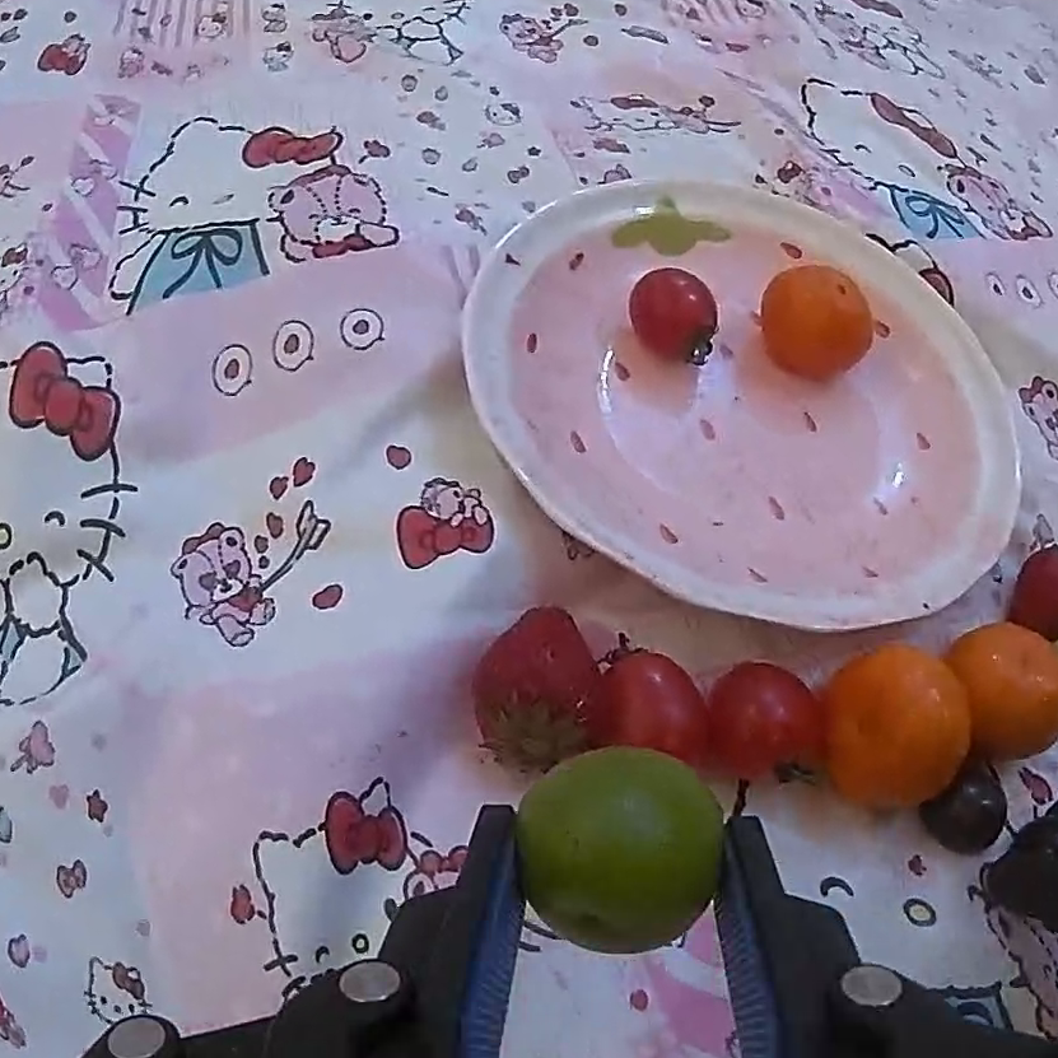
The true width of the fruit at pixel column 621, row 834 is 3 centimeters.
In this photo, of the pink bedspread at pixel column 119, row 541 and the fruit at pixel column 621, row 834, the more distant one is the pink bedspread.
